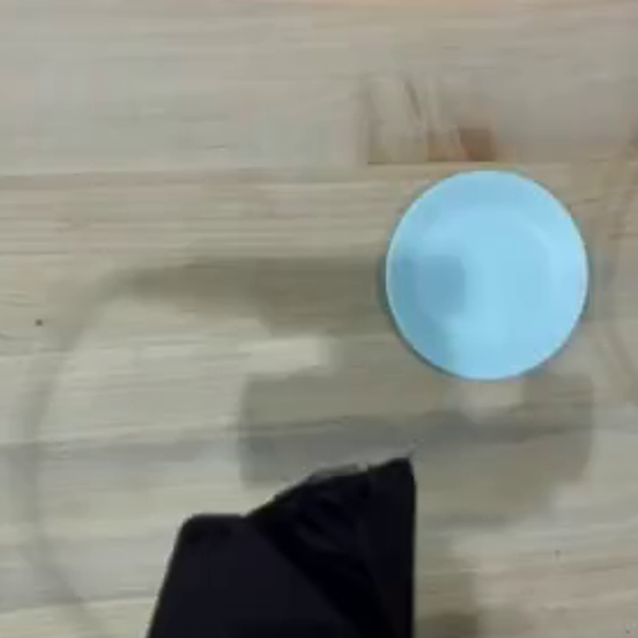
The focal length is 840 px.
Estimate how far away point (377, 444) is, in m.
0.478
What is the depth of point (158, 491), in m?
0.462
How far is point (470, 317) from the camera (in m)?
0.472
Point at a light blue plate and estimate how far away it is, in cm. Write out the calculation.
Position in the image: (486, 253)
Endpoints: (486, 172), (486, 377)
Apparent size = 377 − 172 = 205 px
Real size ≈ 11.3 cm
Distance = focal length × real size ÷ apparent size = 840 × 11.3 ÷ 205 = 46.3 cm
